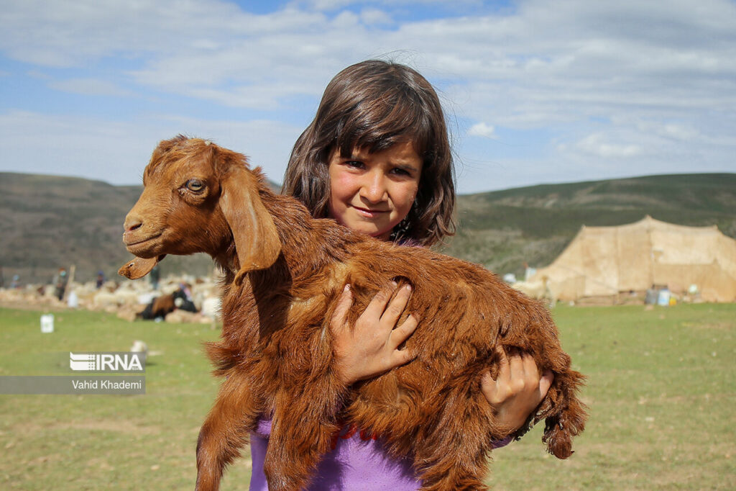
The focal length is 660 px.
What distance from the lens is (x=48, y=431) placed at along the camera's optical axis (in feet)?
27.3

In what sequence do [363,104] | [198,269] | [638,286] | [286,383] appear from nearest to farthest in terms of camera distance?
1. [286,383]
2. [363,104]
3. [638,286]
4. [198,269]

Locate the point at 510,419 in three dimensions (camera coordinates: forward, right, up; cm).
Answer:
(243, 53, -64)

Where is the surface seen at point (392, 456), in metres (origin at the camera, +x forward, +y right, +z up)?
(2.46, 0.09, -0.79)

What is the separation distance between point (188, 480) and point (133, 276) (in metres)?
5.11

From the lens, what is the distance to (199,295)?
24.1 meters

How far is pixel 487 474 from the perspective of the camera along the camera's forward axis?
2.33 meters

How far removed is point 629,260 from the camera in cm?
2506

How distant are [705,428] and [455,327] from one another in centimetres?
721

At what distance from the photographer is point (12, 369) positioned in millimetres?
11805

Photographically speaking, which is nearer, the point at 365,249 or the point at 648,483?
the point at 365,249

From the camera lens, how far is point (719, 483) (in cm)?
639

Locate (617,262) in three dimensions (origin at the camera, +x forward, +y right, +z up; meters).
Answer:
(25.16, 9.53, -0.64)

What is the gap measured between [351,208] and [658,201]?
5793 cm

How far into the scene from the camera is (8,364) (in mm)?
12250

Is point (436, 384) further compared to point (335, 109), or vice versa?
point (335, 109)

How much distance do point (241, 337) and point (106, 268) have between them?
49.4 m

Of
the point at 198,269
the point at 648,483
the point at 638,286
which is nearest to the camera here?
the point at 648,483

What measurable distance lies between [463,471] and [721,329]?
15.2m

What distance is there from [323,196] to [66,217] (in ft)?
199

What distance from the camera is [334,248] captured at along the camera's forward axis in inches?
94.0

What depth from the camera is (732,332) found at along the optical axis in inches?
578
